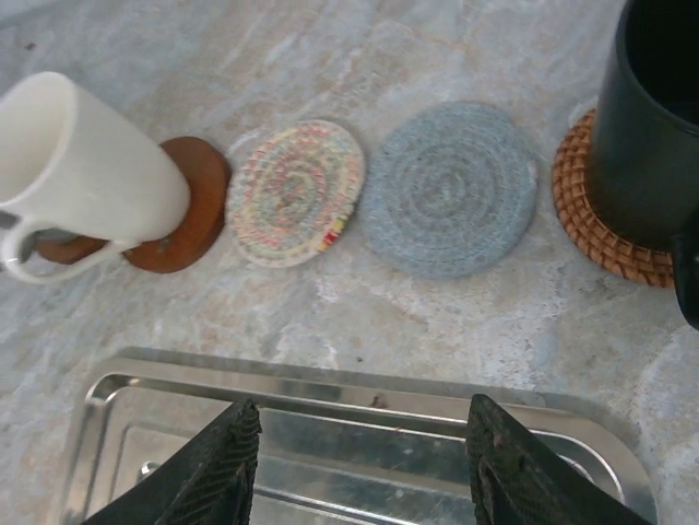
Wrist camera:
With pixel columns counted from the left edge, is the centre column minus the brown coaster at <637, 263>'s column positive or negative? Negative
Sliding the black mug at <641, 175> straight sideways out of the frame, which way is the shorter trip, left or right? Right
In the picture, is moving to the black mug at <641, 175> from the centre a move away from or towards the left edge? Away from
